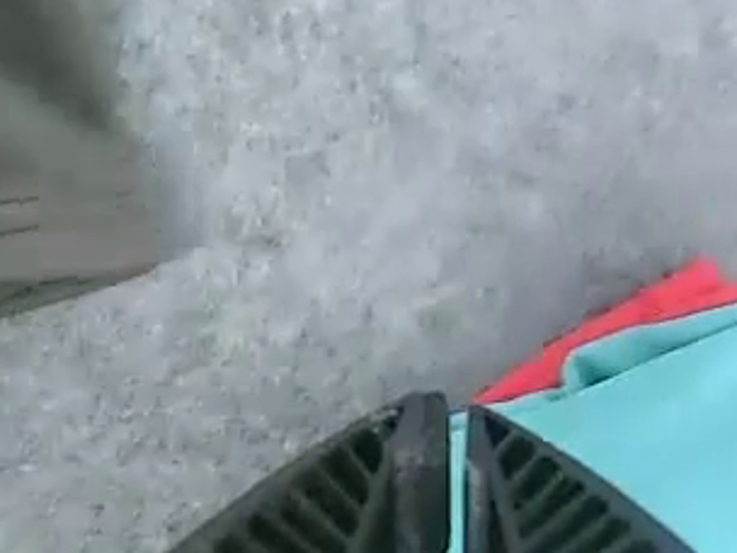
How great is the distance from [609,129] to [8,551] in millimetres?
210

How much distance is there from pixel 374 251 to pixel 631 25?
11.2 centimetres

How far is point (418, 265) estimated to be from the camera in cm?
32.7

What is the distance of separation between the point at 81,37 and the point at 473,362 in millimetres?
144

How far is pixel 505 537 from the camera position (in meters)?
0.11

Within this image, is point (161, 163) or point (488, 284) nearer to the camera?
point (161, 163)

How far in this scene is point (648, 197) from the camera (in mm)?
351

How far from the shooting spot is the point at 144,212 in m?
0.30

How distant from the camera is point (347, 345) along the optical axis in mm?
323

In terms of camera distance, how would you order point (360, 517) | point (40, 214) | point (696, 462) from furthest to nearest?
point (696, 462) > point (40, 214) > point (360, 517)

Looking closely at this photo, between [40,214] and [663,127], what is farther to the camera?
[663,127]

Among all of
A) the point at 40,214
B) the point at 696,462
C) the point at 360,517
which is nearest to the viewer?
the point at 360,517

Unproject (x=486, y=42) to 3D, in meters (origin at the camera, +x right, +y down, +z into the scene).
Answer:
(0.035, -0.071, 0.326)

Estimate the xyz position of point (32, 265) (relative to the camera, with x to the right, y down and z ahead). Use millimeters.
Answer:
(-83, -3, 291)

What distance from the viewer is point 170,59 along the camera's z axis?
29.8 centimetres

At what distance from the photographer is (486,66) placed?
327 millimetres

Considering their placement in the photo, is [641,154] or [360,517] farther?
[641,154]

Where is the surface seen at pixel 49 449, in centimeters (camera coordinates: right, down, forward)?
(-8.1, 4.5, 30.1)

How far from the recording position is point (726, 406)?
0.32 meters

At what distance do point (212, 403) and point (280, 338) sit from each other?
2.5cm

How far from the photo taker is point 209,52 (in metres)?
0.30

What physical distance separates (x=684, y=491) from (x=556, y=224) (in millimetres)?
91

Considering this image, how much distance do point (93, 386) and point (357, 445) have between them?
0.624ft
